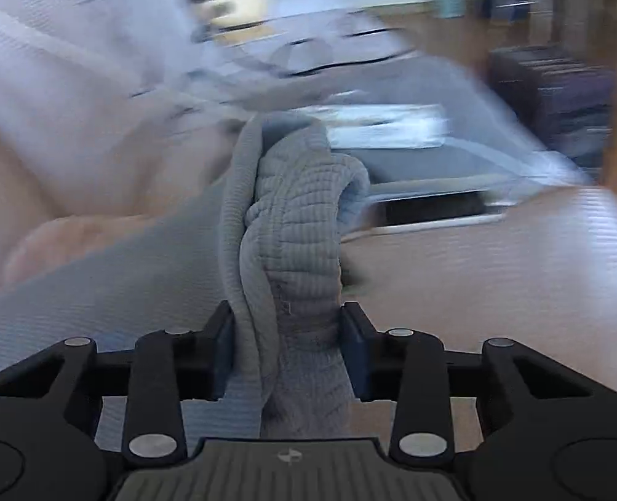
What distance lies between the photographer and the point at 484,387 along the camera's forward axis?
90mm

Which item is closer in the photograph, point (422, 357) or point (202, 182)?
point (422, 357)

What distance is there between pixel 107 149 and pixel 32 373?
526 mm

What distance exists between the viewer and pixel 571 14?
2.178 m

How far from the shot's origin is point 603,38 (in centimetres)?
243.4

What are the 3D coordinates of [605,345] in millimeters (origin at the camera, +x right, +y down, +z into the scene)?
(266, 92, 347)

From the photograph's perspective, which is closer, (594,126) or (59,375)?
(59,375)

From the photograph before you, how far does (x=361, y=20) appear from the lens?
1.331 metres

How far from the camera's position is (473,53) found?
93.34 inches

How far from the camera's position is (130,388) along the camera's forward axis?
7.7 cm

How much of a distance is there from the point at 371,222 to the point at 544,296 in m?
0.222

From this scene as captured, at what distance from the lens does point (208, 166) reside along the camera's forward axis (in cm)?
64.0

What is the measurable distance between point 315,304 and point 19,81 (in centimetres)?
48.4

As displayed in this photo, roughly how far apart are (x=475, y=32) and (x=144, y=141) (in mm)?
2822

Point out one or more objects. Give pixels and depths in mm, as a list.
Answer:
- grey knitted garment (296, 224): 130 mm

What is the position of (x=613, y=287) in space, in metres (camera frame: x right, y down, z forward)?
(0.304, 0.045, 0.387)

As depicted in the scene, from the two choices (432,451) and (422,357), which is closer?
(432,451)

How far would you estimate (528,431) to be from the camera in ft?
0.205
